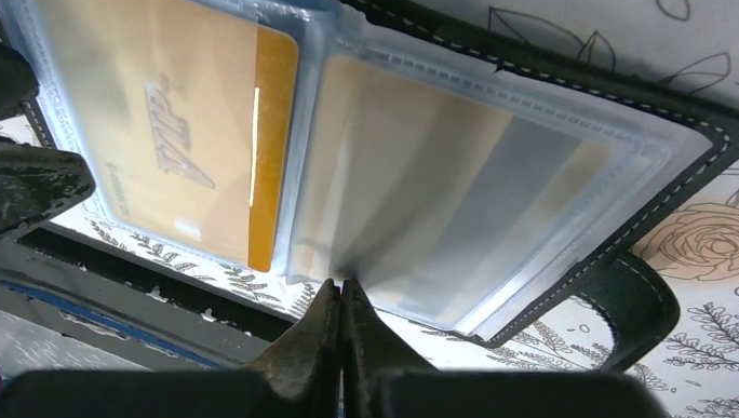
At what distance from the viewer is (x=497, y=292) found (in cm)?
12.9

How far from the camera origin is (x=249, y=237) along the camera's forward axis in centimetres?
13.5

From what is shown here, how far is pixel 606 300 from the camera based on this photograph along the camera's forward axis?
119 mm

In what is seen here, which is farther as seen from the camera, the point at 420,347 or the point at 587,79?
the point at 420,347

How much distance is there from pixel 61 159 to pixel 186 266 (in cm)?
10.0

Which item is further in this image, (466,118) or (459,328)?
(459,328)

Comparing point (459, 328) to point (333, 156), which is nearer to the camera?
point (333, 156)

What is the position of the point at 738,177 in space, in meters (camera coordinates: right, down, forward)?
(0.071, -0.006, 0.093)

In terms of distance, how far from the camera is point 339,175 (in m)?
0.108

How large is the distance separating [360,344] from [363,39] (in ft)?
0.186

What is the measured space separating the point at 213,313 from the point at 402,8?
0.176 meters

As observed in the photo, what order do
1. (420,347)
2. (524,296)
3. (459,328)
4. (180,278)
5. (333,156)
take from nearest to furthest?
(333,156) → (524,296) → (459,328) → (420,347) → (180,278)

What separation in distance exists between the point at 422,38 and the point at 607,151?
1.56 inches

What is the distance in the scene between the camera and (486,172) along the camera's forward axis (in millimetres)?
97

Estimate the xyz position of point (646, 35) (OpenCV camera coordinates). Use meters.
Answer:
(0.045, -0.028, 0.079)

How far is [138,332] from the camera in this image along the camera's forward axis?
0.257 m

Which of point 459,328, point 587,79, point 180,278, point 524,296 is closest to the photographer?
point 587,79

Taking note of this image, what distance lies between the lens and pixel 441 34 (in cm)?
8.2

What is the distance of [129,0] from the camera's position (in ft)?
0.283

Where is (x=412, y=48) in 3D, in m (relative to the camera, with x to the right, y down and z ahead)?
(0.007, -0.028, 0.082)

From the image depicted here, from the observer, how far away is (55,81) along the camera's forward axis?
106 millimetres

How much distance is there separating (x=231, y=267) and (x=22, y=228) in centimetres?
8.6

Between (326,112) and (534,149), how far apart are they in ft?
0.135
